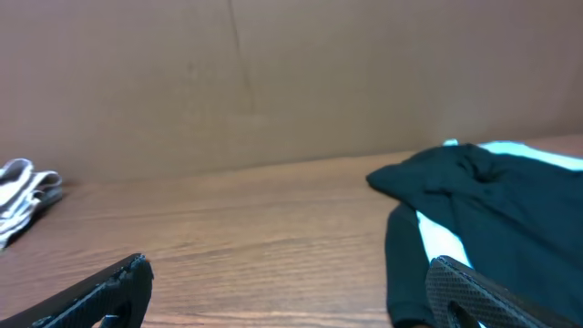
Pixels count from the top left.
pixel of the brown cardboard wall:
x=272, y=74
the spot at pixel x=199, y=115 distance to camera:
24.2 in
estimated depth of the spot at pixel x=163, y=85:
23.1 in
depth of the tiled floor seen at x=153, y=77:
tiled floor not visible
